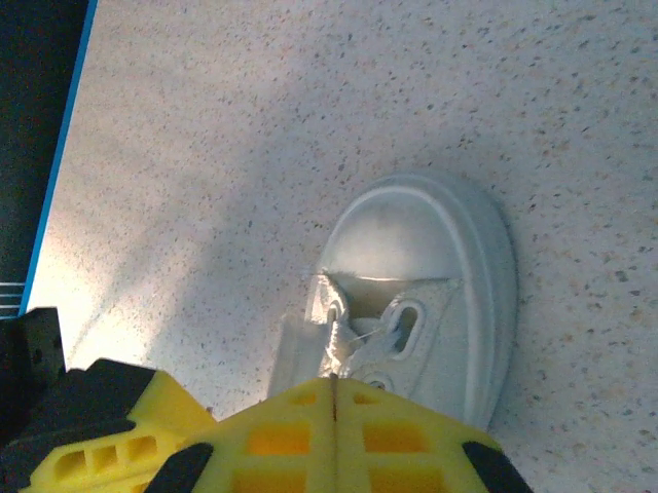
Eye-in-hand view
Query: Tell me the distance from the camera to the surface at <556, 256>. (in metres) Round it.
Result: 0.17 m.
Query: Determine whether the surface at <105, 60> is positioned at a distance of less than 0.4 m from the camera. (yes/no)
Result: No.
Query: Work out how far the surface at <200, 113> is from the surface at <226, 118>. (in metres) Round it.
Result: 0.04 m.
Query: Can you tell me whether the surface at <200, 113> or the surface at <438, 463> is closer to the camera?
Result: The surface at <438, 463>.
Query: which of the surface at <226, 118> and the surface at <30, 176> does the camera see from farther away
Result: The surface at <30, 176>.
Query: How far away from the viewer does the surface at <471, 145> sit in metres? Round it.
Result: 0.20 m.
